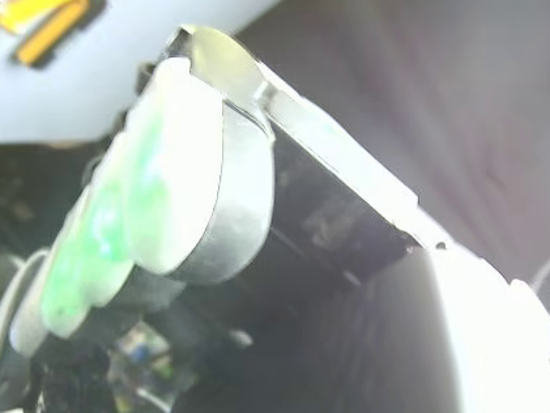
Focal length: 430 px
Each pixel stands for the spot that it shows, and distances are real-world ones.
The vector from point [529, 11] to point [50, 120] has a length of 708 mm.
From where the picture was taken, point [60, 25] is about 372 mm away.
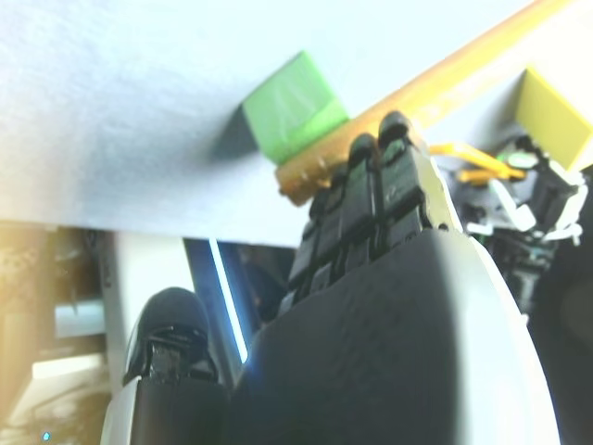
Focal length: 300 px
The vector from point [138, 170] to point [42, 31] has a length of 99 mm.
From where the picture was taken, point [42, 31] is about 137 mm away.
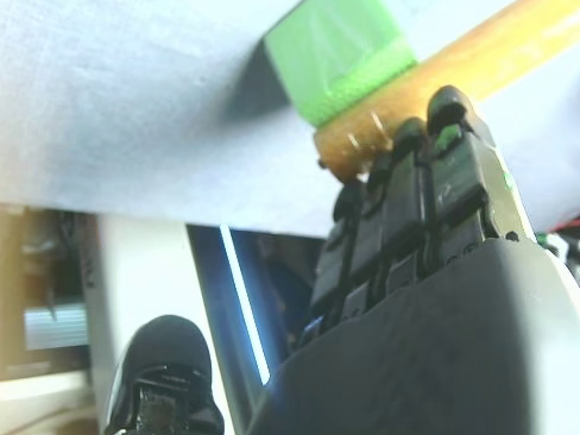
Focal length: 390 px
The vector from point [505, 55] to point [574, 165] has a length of 458 mm.
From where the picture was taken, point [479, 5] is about 224 mm away.
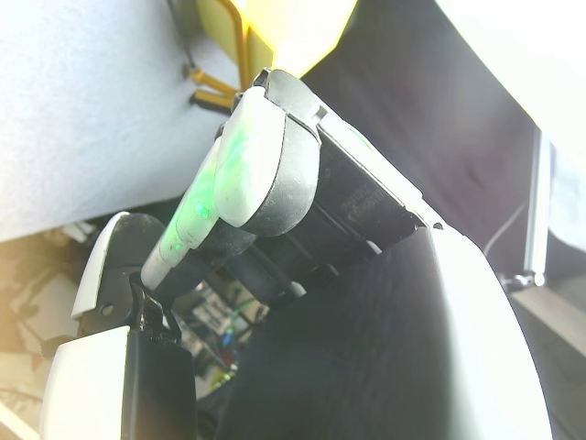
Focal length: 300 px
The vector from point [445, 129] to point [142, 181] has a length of 671 mm.
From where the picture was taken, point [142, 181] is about 510 mm away.
